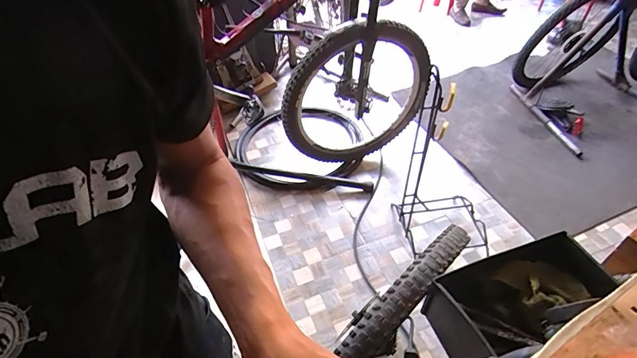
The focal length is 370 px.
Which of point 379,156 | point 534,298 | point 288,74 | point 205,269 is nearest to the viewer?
point 205,269

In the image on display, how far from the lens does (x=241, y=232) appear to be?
1.206 feet

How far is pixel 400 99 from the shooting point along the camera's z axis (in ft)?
7.21

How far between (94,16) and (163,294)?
0.918 ft

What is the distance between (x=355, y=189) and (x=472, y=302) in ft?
3.48

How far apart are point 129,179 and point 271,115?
191.6 cm

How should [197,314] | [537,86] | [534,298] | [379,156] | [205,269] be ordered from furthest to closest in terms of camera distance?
1. [537,86]
2. [379,156]
3. [534,298]
4. [197,314]
5. [205,269]

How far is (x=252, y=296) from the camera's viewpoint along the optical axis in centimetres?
31.6

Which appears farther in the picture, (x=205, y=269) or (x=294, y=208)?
(x=294, y=208)

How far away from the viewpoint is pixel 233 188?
40.5 centimetres

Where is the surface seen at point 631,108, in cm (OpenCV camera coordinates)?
(174.5, -39.5, 206.4)

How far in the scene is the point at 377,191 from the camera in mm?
1754

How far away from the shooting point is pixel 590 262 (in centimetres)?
68.2

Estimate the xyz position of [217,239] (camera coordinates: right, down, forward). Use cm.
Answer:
(-10.0, 5.9, 36.3)

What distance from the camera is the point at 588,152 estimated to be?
1824mm

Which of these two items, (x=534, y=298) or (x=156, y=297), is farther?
(x=534, y=298)

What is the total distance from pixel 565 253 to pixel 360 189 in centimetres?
108.9

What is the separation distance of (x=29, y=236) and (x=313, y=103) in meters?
2.22

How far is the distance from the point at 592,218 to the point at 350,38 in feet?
4.08

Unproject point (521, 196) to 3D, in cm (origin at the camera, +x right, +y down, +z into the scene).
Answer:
(89.2, 7.9, 162.8)

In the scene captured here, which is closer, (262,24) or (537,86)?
(262,24)

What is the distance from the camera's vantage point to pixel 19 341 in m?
0.21

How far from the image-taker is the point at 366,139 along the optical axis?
1.95 m
